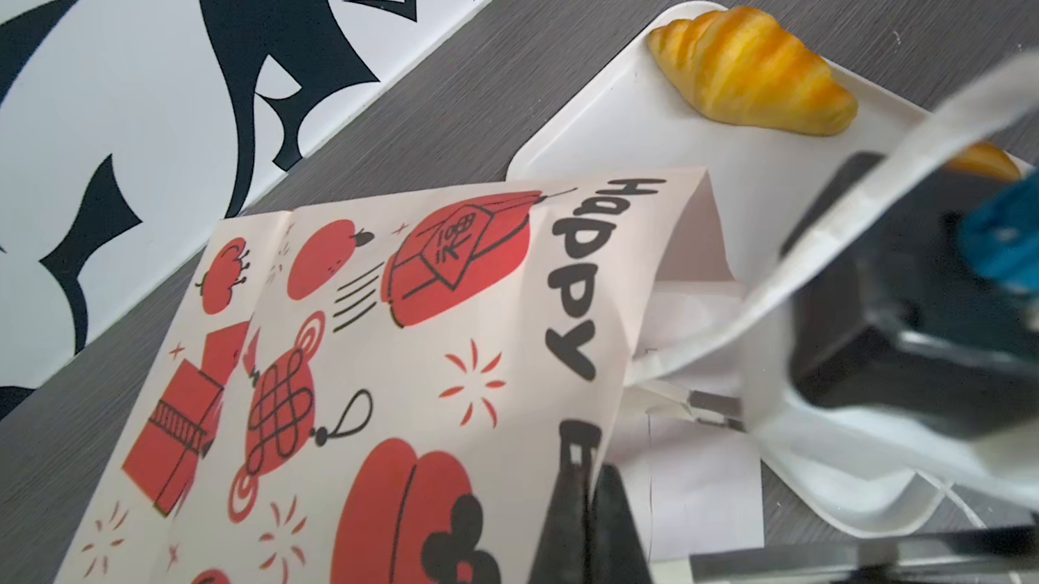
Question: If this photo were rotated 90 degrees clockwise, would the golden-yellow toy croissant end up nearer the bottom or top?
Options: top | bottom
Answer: bottom

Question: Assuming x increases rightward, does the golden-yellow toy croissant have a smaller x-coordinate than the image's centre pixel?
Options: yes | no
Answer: no

